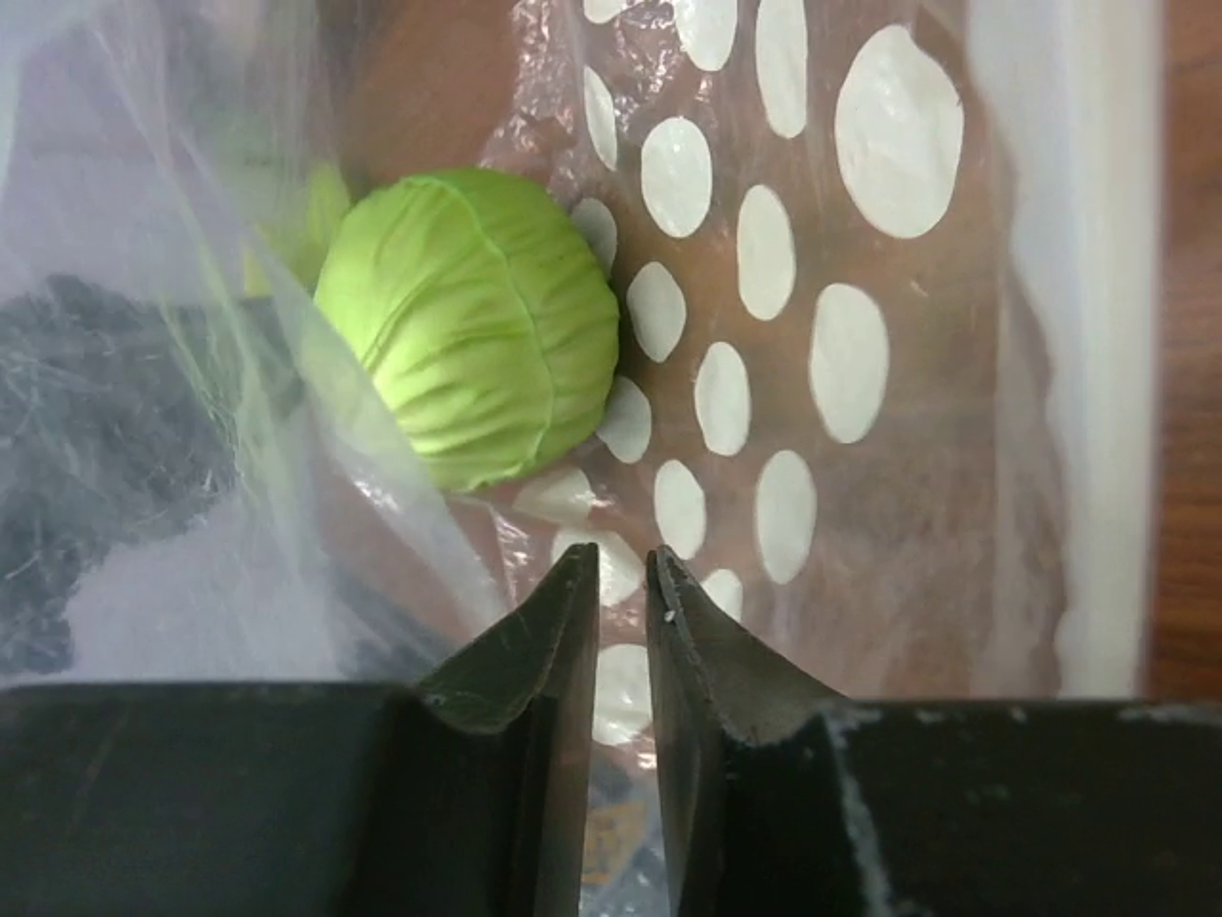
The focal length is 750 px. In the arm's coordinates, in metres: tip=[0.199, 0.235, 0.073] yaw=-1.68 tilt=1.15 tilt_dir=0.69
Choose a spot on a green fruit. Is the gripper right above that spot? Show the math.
Green fruit: at (464, 291)
Going straight down, the gripper lands at: (833, 520)
Offset right in the image ≈ -0.078 m
Offset up in the image ≈ 0.056 m
Image right, in the arm's axes = (cos(yaw), sin(yaw)) = (cos(-1.68), sin(-1.68)) = (-0.109, -0.994)
Image up, in the arm's axes = (-sin(yaw), cos(yaw)) = (0.994, -0.109)
Move = offset right × image right + offset up × image up = -0.078 × (-0.109, -0.994) + 0.056 × (0.994, -0.109) = (0.064, 0.071) m
Goal = tip + move = (0.199, 0.235) + (0.064, 0.071) = (0.263, 0.306) m
Distance to move = √(0.064² + 0.071²) = 0.096 m
Lined up (within 0.02 m)? 0.096 ≥ 0.02, so no
